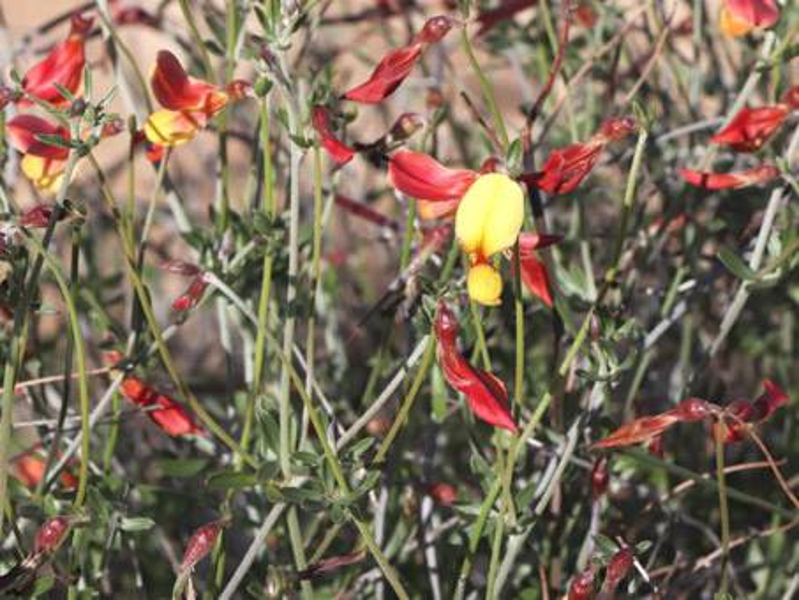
Determine the length of the red and yellow flower at (x=477, y=217). 0.029 meters
Set the gripper width for the thin stem at (x=154, y=325): how wide is it? 0.001 meters
Give the true size of the red flower at (x=471, y=376) along its longest axis. 0.020 meters
